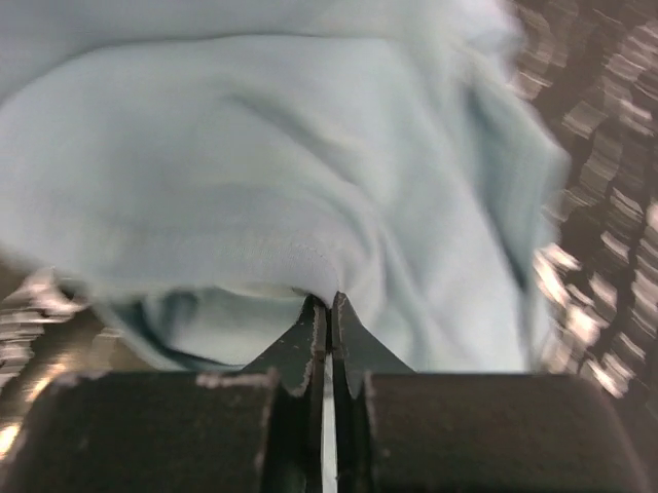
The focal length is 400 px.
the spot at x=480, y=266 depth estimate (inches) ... 8.2
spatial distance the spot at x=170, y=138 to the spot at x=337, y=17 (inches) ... 3.8
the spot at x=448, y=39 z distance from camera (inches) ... 8.2
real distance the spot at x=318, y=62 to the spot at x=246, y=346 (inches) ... 5.2
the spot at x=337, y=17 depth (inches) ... 7.4
